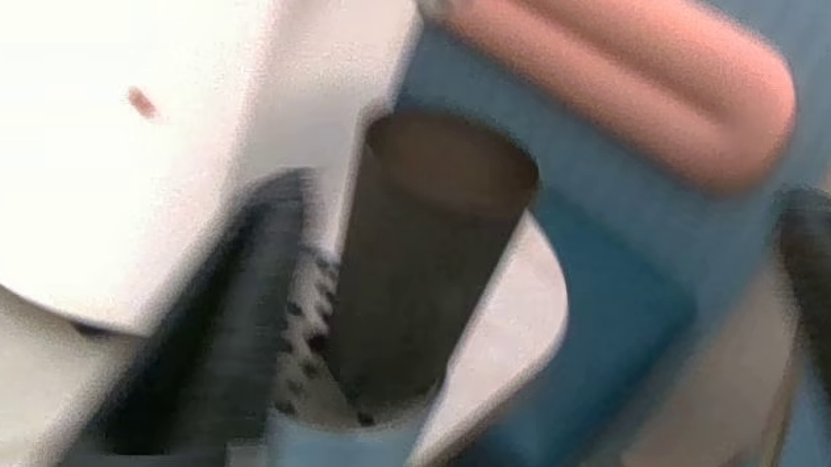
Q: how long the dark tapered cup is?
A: 13.1 centimeters
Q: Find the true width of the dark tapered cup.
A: 6.2 centimeters
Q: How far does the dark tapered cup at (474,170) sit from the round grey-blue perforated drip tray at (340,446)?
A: 13.4 centimeters
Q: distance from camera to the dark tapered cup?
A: 39.0 centimeters
